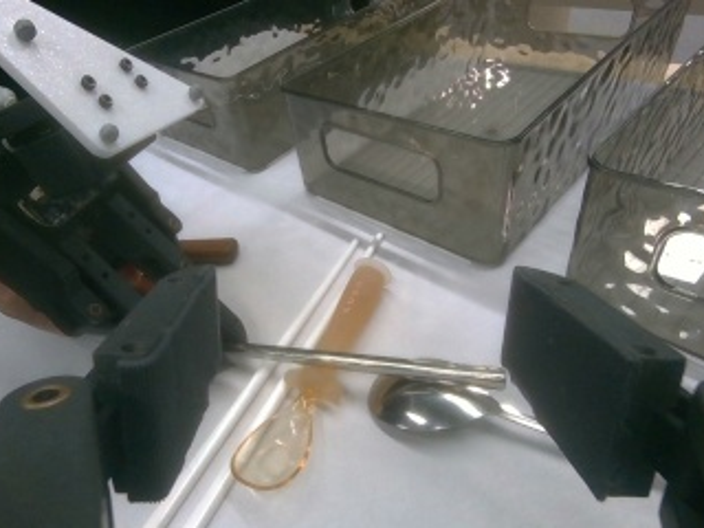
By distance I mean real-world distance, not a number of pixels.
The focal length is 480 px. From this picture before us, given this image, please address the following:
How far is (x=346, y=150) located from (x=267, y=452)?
6.85 inches

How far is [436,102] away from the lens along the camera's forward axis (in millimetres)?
416

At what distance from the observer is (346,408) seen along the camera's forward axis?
0.694 feet

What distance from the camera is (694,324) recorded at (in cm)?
20.2

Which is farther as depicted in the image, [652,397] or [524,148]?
[524,148]

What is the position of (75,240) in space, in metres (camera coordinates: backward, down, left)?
(-0.183, -0.009, 0.110)

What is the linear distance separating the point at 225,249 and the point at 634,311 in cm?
21.5

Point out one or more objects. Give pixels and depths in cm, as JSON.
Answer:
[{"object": "translucent orange spoon", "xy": [348, 320], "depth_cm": 23.3}, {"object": "handle", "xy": [370, 364], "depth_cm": 20.9}, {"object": "metal spoon", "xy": [425, 405], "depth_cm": 20.3}]

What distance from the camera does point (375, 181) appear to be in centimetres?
28.4

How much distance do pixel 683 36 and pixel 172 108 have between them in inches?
14.89

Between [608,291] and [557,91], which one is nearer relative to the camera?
[608,291]

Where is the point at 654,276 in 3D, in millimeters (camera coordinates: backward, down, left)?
(-201, 5, -122)

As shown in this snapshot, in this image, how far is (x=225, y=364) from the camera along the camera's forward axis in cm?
23.6

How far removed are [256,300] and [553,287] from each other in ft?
0.649

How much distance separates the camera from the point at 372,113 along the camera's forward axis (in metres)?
0.250

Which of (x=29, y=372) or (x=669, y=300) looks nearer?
(x=669, y=300)

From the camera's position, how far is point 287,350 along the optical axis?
223mm

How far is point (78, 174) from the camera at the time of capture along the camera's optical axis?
6.89 inches
